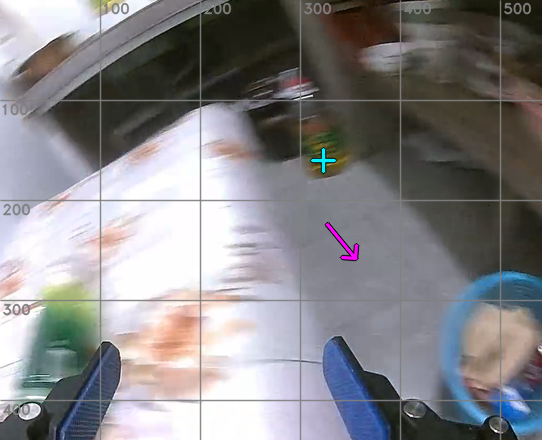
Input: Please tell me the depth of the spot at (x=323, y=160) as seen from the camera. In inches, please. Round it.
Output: around 43 inches
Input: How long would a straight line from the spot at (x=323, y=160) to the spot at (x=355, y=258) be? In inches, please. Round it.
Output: around 16 inches
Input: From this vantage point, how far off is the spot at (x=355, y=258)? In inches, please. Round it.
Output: around 33 inches
